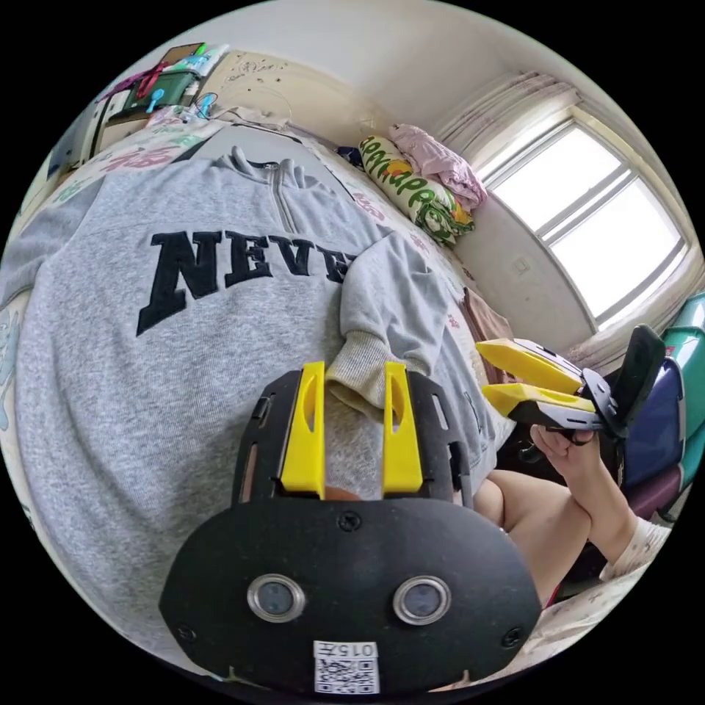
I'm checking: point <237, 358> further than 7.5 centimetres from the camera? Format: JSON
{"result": true}
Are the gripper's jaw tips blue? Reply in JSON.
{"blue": false, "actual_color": "yellow"}
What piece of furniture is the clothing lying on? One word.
Bed
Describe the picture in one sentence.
A fisheye view shows a grey sweatshirt spread out on a bed, with a black and yellow gripper in front and a person holding a similar gripper near a bright window.
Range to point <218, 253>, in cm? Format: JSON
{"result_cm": 20.0}
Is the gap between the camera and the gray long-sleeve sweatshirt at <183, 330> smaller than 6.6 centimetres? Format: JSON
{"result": false}
